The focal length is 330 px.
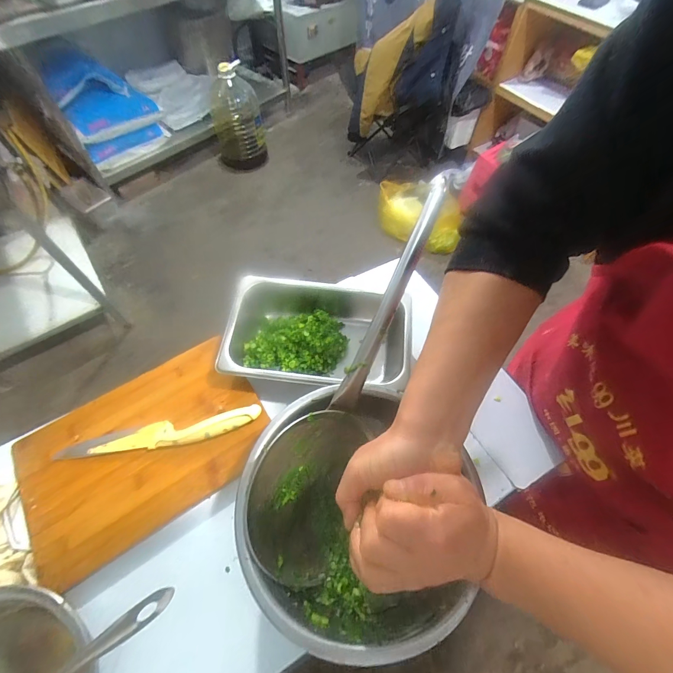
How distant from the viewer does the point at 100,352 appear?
1.496 metres

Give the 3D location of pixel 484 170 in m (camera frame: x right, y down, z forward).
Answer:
(0.738, -0.826, 1.649)

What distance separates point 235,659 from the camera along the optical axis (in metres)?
0.349

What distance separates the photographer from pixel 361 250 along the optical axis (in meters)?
1.964

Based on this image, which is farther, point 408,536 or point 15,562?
point 15,562

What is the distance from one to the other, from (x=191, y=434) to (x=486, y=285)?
1.249 ft

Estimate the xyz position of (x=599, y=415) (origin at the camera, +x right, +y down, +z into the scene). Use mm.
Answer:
(244, 73, 308)

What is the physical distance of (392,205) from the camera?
1.695 meters

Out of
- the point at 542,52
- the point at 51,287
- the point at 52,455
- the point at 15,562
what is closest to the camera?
the point at 15,562

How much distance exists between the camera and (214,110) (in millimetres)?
1965

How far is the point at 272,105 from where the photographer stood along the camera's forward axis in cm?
238.2

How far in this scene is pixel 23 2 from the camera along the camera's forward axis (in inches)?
51.88

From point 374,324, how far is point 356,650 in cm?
30.1

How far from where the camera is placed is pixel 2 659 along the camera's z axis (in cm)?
34.4

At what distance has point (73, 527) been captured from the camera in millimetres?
392

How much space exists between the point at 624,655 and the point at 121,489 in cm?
49.1

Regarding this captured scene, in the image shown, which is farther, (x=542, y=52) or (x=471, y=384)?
(x=542, y=52)

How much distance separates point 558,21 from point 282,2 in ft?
5.198

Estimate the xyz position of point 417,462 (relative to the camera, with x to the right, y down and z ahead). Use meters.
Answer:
(0.067, 0.105, 0.276)

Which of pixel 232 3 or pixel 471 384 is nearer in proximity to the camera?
pixel 471 384

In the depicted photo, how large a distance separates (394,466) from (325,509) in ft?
0.546

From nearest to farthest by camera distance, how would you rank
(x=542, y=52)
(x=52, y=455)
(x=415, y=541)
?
(x=415, y=541) < (x=52, y=455) < (x=542, y=52)

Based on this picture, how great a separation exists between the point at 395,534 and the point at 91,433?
42.0 cm
